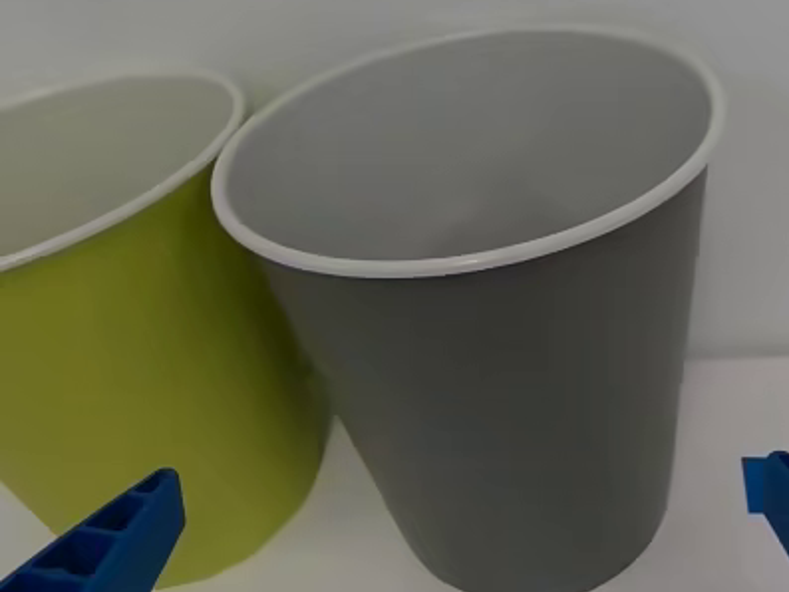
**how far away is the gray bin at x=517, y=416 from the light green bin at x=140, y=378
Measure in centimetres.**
17 centimetres.

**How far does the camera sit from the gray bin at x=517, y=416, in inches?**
12 inches.

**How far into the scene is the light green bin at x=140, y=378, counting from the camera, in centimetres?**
34 centimetres.

